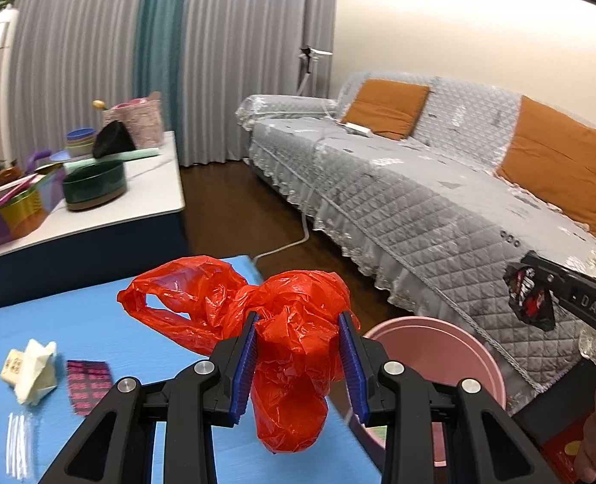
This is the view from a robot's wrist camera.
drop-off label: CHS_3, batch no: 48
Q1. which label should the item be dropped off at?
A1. It should be dropped off at CHS_3.

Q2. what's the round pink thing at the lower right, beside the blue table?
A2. A pink bin or bucket

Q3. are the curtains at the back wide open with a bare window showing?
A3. No, they're drawn

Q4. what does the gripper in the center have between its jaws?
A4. It's holding a crumpled red plastic bag.

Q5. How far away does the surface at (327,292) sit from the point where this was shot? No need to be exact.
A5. About 0.11 meters.

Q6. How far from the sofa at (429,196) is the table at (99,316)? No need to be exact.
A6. About 0.70 meters.

